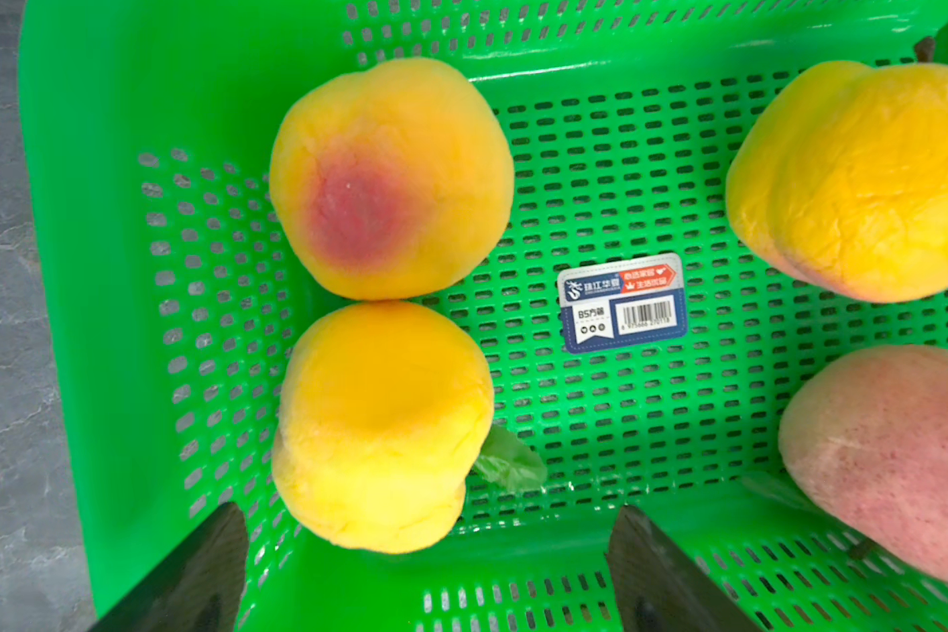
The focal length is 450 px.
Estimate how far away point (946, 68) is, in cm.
12.8
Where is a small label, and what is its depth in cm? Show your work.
Pixel: (621, 300)
Opposite edges: (560, 314), (684, 293)
Size in pixels = √((684 − 560)² + (314 − 293)²) = 126 px
Actual size ≈ 5.5 cm
Distance from the camera = focal length × actual size ÷ size in pixels = 450 × 5.5 ÷ 126 = 19.6 cm
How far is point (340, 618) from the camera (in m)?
0.167
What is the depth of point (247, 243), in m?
0.151
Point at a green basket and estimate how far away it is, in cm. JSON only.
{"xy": [635, 4], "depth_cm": 16.6}
